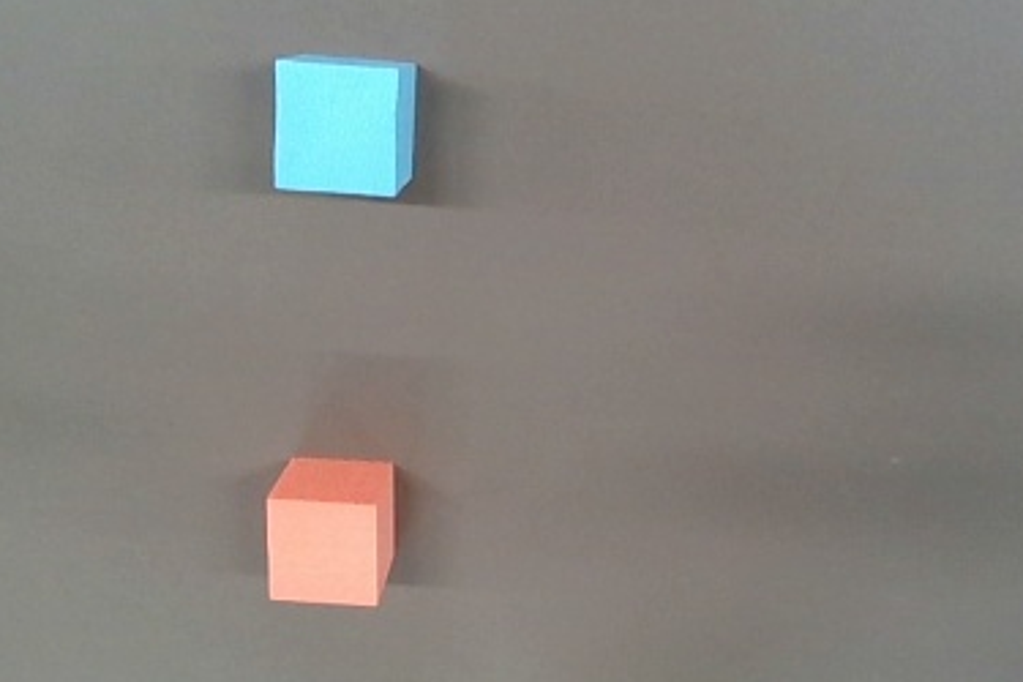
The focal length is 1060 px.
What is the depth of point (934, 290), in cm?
58.7
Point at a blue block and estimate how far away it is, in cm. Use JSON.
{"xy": [342, 126], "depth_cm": 50.0}
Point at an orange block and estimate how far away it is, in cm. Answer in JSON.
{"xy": [331, 530], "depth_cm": 57.5}
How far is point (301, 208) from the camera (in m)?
0.574
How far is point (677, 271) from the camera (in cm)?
58.5
